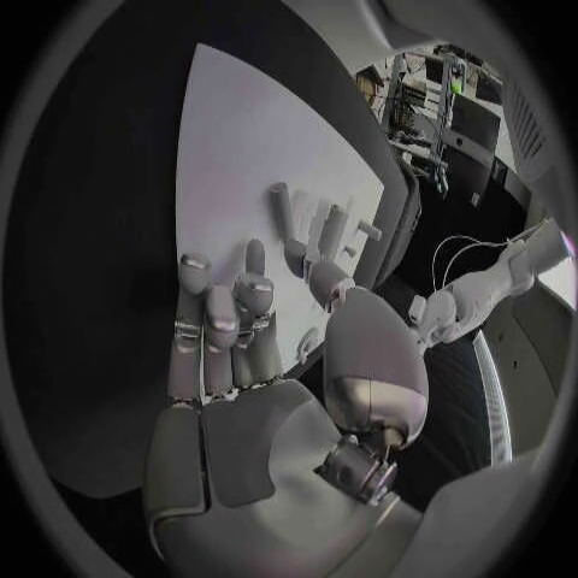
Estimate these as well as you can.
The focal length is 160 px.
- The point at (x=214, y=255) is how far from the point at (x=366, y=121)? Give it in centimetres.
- Around 24.7 centimetres
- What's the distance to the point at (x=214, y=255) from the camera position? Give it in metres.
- Around 0.121 metres
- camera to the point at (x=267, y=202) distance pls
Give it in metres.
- Around 0.132 metres
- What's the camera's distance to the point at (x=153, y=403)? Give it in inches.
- Around 5.3 inches
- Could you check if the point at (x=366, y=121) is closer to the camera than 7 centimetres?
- No
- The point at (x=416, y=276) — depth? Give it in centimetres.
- Around 258.0 centimetres
